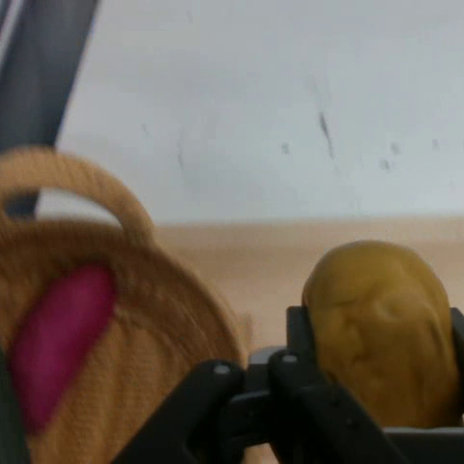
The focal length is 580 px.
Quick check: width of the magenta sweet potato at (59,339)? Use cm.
4.4

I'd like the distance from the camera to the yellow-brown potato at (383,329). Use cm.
15.0

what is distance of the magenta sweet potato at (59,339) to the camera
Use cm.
35.5

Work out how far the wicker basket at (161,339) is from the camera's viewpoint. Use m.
0.382

